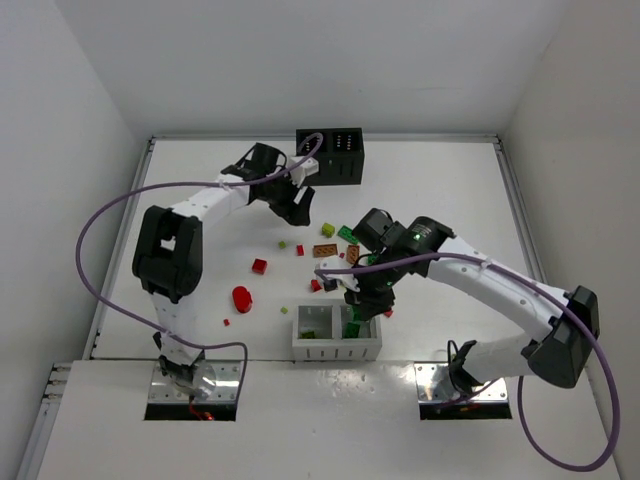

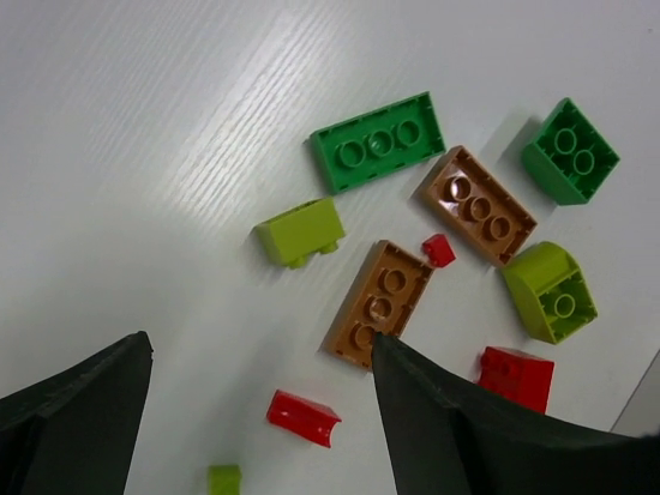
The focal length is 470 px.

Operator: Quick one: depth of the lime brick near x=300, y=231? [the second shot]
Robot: 20.7 cm
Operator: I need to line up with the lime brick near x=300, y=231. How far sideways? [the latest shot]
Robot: Right by 1.6 cm
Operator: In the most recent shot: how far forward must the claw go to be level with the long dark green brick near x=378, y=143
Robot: 12.6 cm
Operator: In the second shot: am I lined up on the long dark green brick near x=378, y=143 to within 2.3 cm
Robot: No
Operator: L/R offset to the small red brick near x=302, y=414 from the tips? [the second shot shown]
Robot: Right by 1.8 cm
